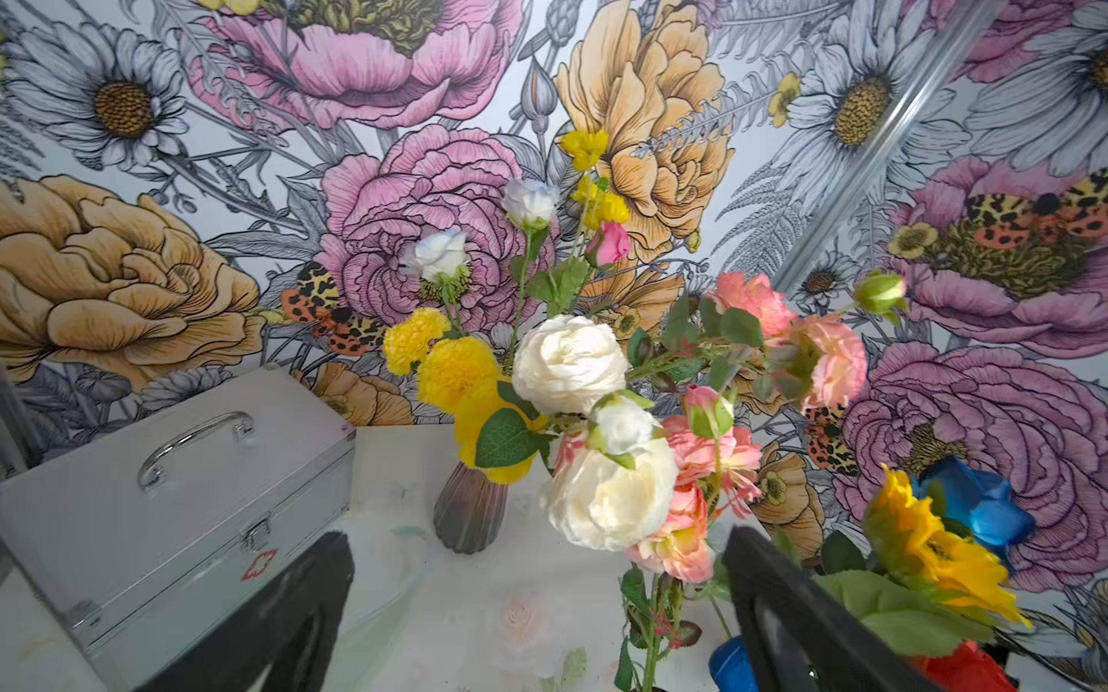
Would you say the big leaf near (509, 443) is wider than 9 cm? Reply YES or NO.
NO
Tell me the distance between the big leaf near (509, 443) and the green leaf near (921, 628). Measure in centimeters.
24.0 cm
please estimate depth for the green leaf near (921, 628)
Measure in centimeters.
20.5 cm
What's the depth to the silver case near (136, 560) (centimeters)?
31.7 cm
